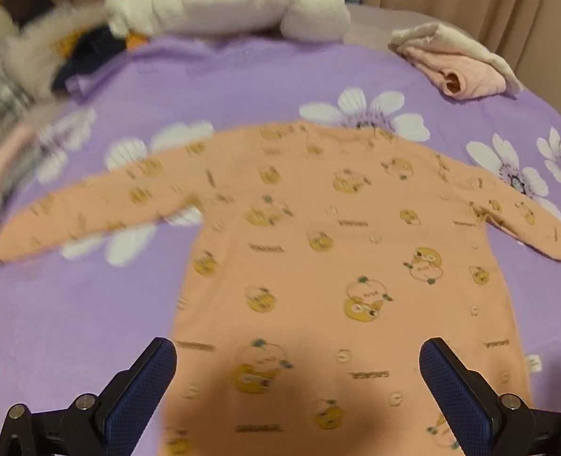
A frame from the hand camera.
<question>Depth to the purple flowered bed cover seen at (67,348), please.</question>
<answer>0.220 metres</answer>
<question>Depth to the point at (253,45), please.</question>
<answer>0.484 metres</answer>
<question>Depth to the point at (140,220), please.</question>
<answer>0.305 metres</answer>
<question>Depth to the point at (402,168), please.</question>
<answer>0.337 metres</answer>
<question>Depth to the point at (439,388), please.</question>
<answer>0.080 metres</answer>
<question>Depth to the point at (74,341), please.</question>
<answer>0.224 metres</answer>
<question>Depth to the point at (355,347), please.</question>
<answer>0.220 metres</answer>
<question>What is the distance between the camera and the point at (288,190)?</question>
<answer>0.311 metres</answer>
